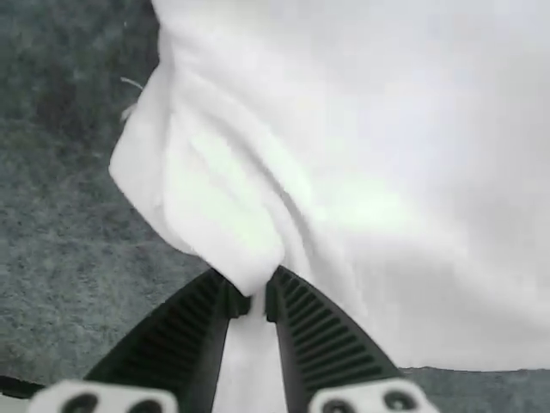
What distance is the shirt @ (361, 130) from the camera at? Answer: about 0.123 m
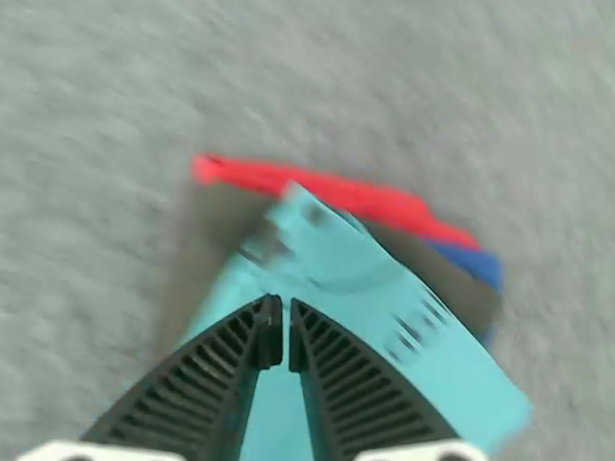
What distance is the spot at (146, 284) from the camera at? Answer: about 0.270 m
